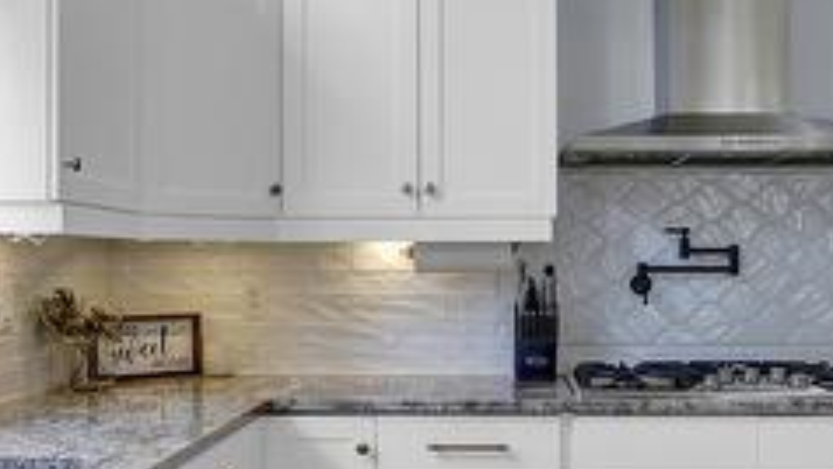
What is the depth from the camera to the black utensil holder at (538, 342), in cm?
311.1
